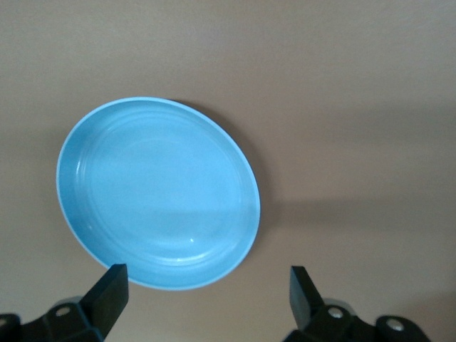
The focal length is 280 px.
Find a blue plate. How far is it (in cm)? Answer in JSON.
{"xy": [157, 189], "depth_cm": 27.6}
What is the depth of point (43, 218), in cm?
31.2
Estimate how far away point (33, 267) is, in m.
0.34
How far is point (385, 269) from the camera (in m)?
0.28
